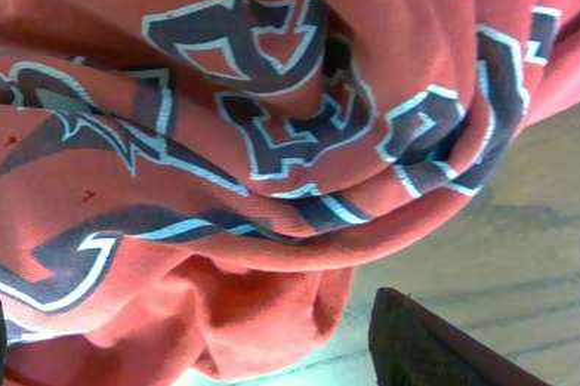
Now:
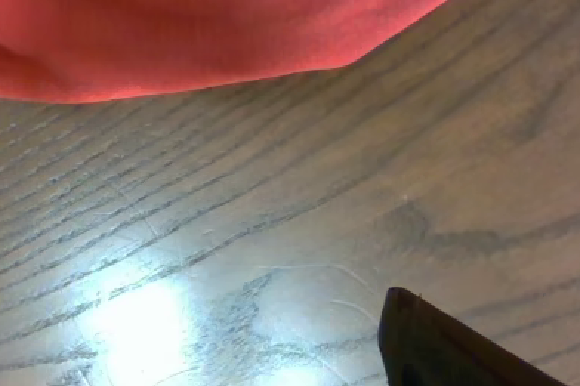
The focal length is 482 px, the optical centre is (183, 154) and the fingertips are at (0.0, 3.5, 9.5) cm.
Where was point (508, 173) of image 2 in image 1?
[577, 152]
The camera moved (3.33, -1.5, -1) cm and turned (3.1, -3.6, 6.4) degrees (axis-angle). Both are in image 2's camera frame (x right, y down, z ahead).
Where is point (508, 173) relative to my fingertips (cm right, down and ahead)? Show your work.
Same point in image 1: (577, 152)
Lens distortion: small
Without the rotation = (577, 152) rotated by (-3.1, 3.6, -6.4) degrees = (628, 131)
Parallax in x = 628 - 508 = 120 px
Pixels from centre = 628 - 183 = 445 px
Depth = (focal length * move right - pixels from centre * move ahead) / parallax = (482 * 3.33 - 445 * (-1)) / 120 = (1605.06 - (-445)) / 120 = 2050.06 / 120 = 17.1 cm
Right of the camera = (x - centre x) * depth / focal length = (508 - 183) * 17.1 / 482 = 11.5 cm
Down from the camera = (y - centre y) * depth / focal length = (173 - 154) * 17.1 / 482 = 0.7 cm
From the fingertips = (right, down, depth) - fingertips = (11.5, 0.7, 17.1) - (0.0, 3.5, 9.5) = (11.5, -2.8, 7.6) cm
Is that point where the fingertips would close? no
